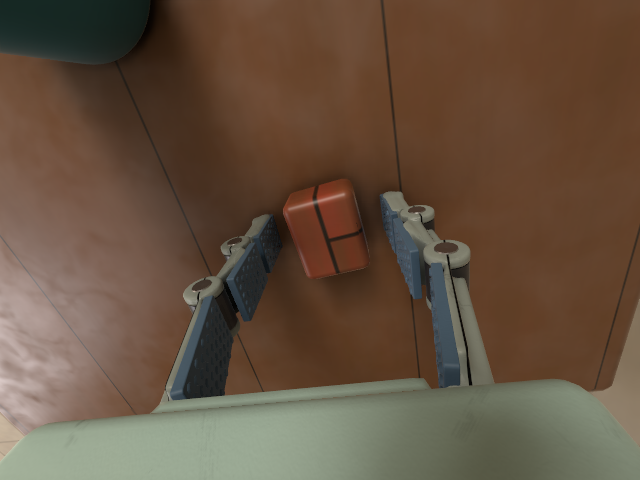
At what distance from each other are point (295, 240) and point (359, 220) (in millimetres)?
37

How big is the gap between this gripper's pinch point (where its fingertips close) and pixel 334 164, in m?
0.042

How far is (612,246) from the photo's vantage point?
18.5cm

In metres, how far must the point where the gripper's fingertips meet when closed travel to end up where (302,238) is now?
0.017

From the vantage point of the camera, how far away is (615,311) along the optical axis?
20.7 centimetres

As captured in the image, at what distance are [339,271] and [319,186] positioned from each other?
5.1cm

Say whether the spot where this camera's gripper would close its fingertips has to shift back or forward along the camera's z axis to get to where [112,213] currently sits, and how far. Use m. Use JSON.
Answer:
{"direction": "forward", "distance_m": 0.025}

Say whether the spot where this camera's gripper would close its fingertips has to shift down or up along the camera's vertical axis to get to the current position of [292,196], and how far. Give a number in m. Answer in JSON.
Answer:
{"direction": "up", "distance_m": 0.022}

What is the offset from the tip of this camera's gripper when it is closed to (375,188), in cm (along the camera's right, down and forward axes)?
(2.9, -2.8, 0.7)

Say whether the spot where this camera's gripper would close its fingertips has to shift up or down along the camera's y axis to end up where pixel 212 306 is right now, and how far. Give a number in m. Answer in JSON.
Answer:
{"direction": "down", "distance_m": 0.028}

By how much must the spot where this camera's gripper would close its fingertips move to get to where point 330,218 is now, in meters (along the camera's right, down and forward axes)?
(0.001, -0.008, -0.015)

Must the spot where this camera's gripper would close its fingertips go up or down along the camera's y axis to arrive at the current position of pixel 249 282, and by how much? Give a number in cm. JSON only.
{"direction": "down", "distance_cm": 2.3}

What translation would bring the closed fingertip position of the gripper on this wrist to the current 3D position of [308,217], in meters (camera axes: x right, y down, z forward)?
(-0.011, -0.009, -0.014)

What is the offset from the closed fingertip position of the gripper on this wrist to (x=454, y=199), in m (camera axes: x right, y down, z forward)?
(0.078, -0.022, 0.007)

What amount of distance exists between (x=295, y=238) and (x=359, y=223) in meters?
0.036

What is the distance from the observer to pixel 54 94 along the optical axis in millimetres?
164

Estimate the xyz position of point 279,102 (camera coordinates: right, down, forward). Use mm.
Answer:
(-22, -75, 159)

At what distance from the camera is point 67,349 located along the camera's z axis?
25.7 cm

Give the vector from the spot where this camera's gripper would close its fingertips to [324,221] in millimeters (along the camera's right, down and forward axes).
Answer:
(-2, -7, -14)

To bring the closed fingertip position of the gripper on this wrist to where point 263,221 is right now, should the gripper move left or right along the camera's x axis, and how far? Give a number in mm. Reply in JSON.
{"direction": "left", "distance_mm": 39}
